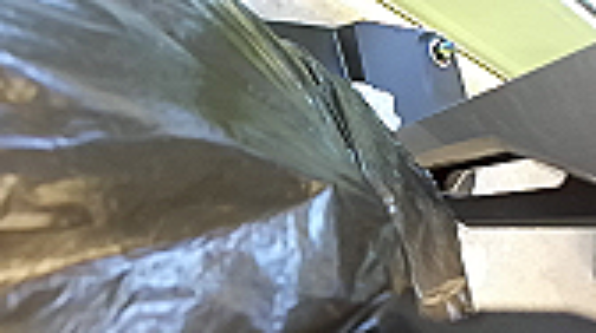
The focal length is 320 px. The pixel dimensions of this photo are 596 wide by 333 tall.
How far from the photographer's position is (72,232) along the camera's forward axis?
0.09 metres

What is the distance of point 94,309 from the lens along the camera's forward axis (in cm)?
8.6

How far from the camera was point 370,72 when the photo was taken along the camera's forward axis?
0.56 metres

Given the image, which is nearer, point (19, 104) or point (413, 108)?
point (19, 104)

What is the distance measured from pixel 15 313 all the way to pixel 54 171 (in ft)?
0.12

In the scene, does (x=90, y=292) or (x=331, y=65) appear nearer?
(x=90, y=292)

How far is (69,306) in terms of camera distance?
8.4cm

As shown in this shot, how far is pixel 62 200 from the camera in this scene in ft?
0.30

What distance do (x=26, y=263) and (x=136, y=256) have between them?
25mm

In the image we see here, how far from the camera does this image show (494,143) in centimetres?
18.9

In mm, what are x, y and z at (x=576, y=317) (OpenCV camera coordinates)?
(72, 39, 83)

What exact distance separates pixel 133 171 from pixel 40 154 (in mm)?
24

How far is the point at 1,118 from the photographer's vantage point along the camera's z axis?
0.08 metres

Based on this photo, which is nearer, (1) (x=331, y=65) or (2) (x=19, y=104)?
(2) (x=19, y=104)

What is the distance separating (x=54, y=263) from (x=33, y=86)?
54 mm

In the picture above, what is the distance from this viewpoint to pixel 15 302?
0.256 feet

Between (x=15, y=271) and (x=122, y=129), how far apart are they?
0.05 m

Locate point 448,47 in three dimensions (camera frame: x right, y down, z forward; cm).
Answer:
(28.1, -22.2, 59.8)

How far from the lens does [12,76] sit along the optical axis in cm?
9.5

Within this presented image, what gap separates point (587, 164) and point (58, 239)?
0.739 ft

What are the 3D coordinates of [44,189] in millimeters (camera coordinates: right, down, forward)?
(-71, 6, 90)
